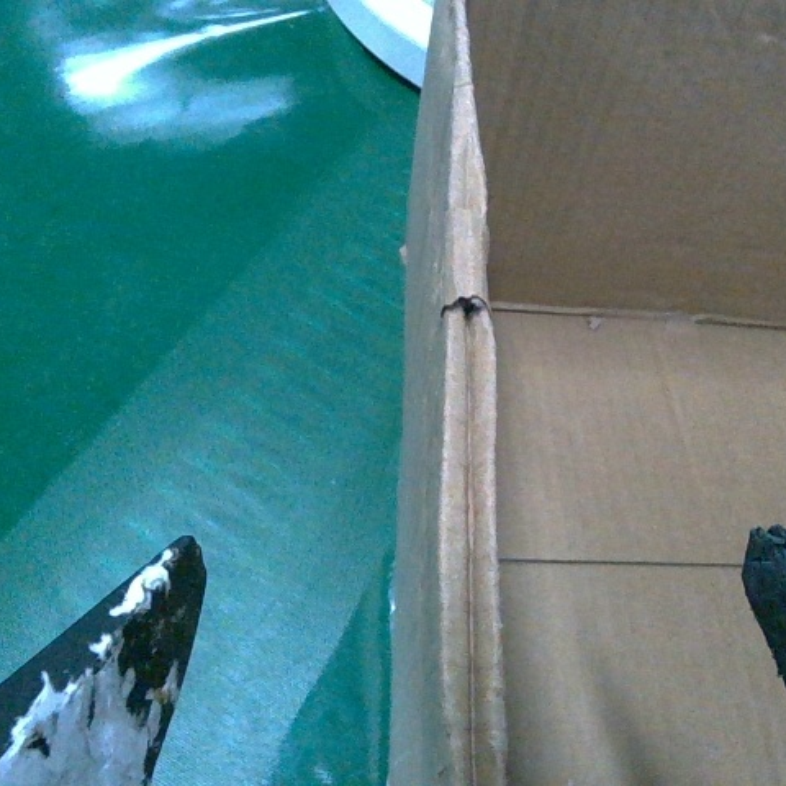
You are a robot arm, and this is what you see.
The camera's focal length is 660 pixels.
The camera is separated from the green conveyor belt by 41 centimeters.
Measured from the fingertips, the box is 27 centimeters away.
Measured against the claw, the green conveyor belt lies left.
